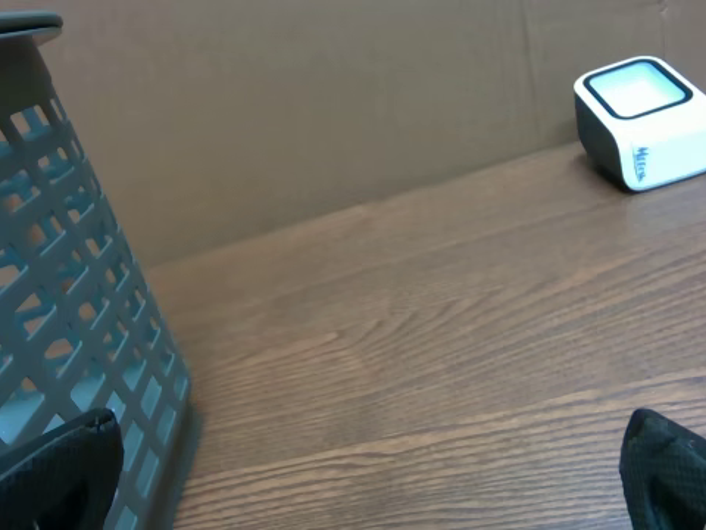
quick q: pixel <592, 421> under 20 inches from the cam?
Answer:
yes
Identify whichever of pixel <493, 407> and the scanner seen at <646, 121> lies farther from the camera.
Answer:
scanner seen at <646, 121>
Distance of pixel <249, 93> from the lens? Answer in inches.
Answer:
22.9
Range to pixel <25, 365>? Answer in inches.
Answer:
7.9
what is the distance from camera to pixel <180, 389> minus the distance to pixel <30, 206>
Answer in inches.
Answer:
4.5
i need the depth for pixel <177, 90>
Answer in inches.
Answer:
23.1
